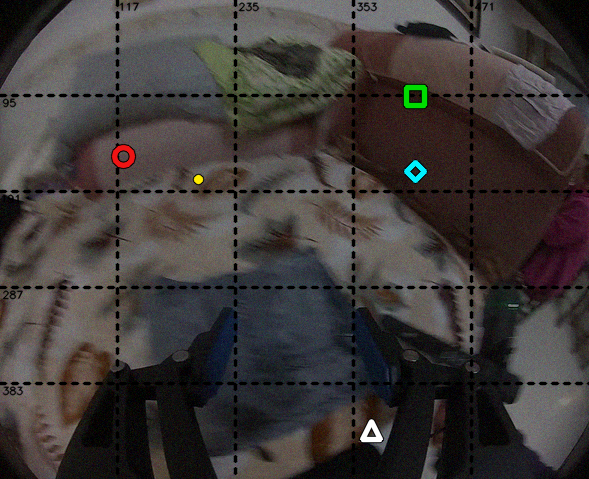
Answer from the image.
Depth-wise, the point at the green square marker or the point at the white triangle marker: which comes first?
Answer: The point at the white triangle marker.
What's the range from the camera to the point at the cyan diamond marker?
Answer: 58.1 centimetres.
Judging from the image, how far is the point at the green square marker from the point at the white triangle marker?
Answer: 80.0 centimetres.
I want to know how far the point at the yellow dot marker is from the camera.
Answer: 54.3 centimetres.
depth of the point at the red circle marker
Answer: 46.8 centimetres.
